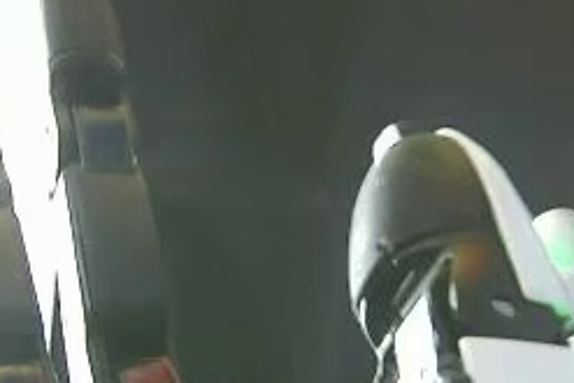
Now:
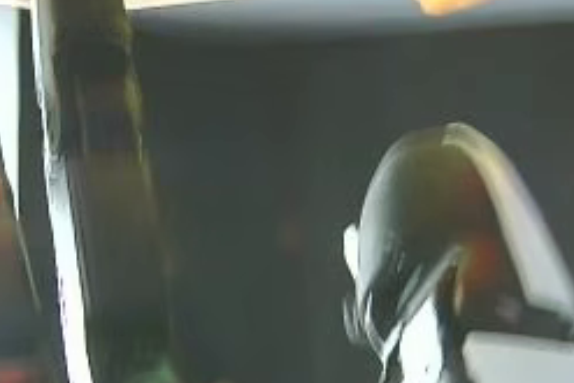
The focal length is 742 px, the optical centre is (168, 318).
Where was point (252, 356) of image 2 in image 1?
[266, 278]
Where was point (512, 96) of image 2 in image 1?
[548, 45]
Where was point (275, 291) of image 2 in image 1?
[296, 217]
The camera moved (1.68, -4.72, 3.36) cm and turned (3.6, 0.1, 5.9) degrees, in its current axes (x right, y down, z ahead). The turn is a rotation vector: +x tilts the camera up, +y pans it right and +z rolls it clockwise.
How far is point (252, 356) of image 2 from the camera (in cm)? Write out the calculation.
In image 1: (266, 278)
Lens distortion: small
Corrected for the turn = (266, 278) rotated by (-3.6, -0.1, -5.9) degrees = (262, 315)
Disparity in y = 315 - 356 = -41 px
Pixels from centre = 315 - 318 = -3 px
Depth = (focal length * move down - pixels from centre * move ahead) / disparity = (742 * (-4.72) - (-3) * 3.36) / (-41) = (-3502.24 - (-10.08)) / (-41) = -3492.16 / (-41) = 85.2 cm
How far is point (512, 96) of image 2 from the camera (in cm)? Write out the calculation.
In image 1: (548, 45)
Lens distortion: too large to triangulate
Depth by eye: about 67.8 cm
